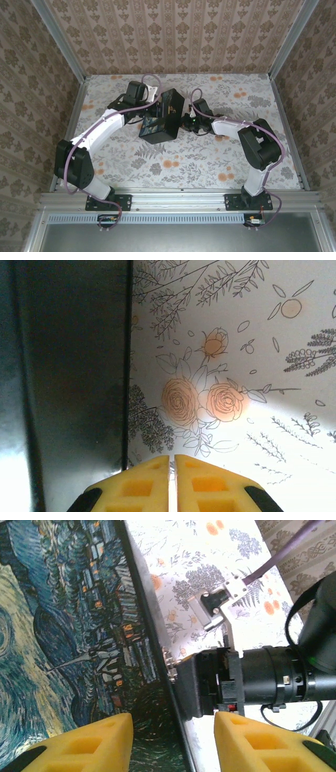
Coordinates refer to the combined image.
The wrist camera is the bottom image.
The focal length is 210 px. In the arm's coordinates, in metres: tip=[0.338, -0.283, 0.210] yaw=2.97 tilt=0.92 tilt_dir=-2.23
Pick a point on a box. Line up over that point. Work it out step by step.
Box: pixel (63, 625)
Spot straight below the gripper: (92, 718)
Offset right in the image ≈ -0.050 m
Offset up in the image ≈ 0.049 m
Image right, in the arm's axes = (cos(yaw), sin(yaw)) = (cos(2.97), sin(2.97)) = (-0.985, 0.171)
Image up, in the arm's axes = (-sin(yaw), cos(yaw)) = (-0.171, -0.985)
Move = offset right * image right + offset up * image up = -0.050 * (-0.985, 0.171) + 0.049 * (-0.171, -0.985) = (0.041, -0.057) m
Goal = tip + move = (0.338, -0.283) + (0.041, -0.057) = (0.379, -0.340) m
Distance to move = sqrt(0.041^2 + (-0.057)^2) = 0.070 m
Lined up to begin with (within 0.02 m)? 0.070 >= 0.02, so no
